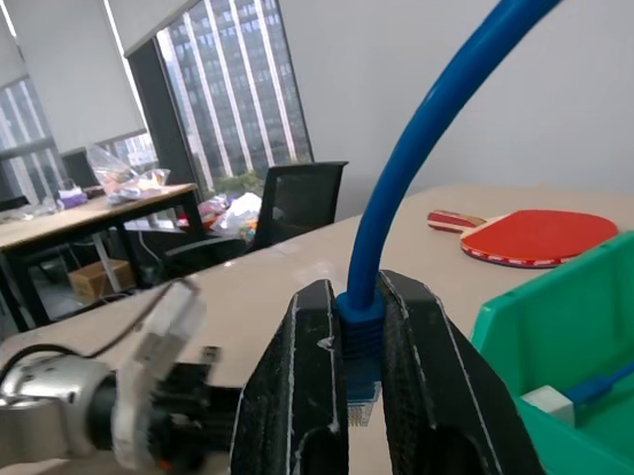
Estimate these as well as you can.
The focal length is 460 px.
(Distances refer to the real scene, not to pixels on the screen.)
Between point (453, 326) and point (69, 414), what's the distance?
271 mm
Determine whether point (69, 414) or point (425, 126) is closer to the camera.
Point (425, 126)
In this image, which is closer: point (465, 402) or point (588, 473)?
Point (465, 402)
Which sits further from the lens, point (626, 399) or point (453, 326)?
Point (626, 399)
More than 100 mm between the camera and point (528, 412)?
Yes
